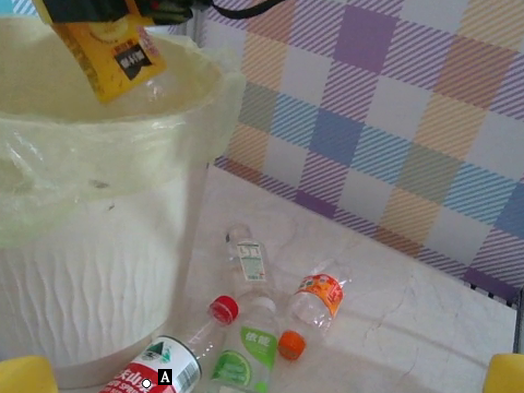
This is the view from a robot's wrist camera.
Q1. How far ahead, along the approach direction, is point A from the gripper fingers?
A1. 211 mm

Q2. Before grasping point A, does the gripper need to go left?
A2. yep

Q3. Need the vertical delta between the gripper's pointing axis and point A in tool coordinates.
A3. down by 231 mm

